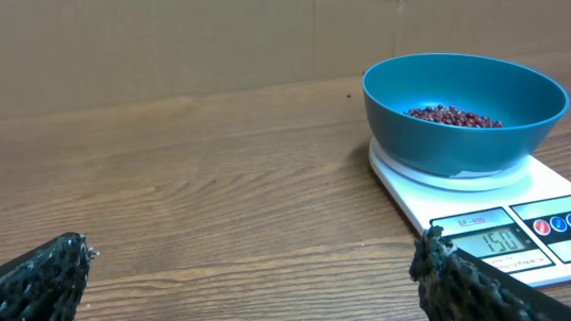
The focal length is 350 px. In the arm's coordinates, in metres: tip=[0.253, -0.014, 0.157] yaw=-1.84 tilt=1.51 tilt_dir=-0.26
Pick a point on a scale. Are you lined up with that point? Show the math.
Scale: at (516, 215)
Going straight down, the gripper lands: below the picture
Gap right in the picture: about 0.207 m
Gap up in the picture: about 0.149 m
Picture right, in the arm's axes = (cos(yaw), sin(yaw)) = (cos(-1.84), sin(-1.84)) = (-0.266, -0.964)
Picture up, in the arm's axes = (-sin(yaw), cos(yaw)) = (0.964, -0.266)
Move = gap right * picture right + gap up * picture up = 0.207 * (-0.266, -0.964) + 0.149 * (0.964, -0.266) = (0.089, -0.239) m
Goal = tip + move = (0.253, -0.014) + (0.089, -0.239) = (0.342, -0.253) m
Distance to move = sqrt(0.089^2 + (-0.239)^2) = 0.255 m
Lined up (within 0.02 m)? 0.255 >= 0.02, so no
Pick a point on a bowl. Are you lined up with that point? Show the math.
Bowl: at (490, 86)
Going straight down, the gripper lands: below the picture
Gap right in the picture: about 0.244 m
Gap up in the picture: about 0.278 m
Picture right, in the arm's axes = (cos(yaw), sin(yaw)) = (cos(-1.84), sin(-1.84)) = (-0.266, -0.964)
Picture up, in the arm's axes = (-sin(yaw), cos(yaw)) = (0.964, -0.266)
Move = gap right * picture right + gap up * picture up = 0.244 * (-0.266, -0.964) + 0.278 * (0.964, -0.266) = (0.203, -0.309) m
Goal = tip + move = (0.253, -0.014) + (0.203, -0.309) = (0.456, -0.323) m
Distance to move = sqrt(0.203^2 + (-0.309)^2) = 0.370 m
Lined up (within 0.02 m)? 0.370 >= 0.02, so no
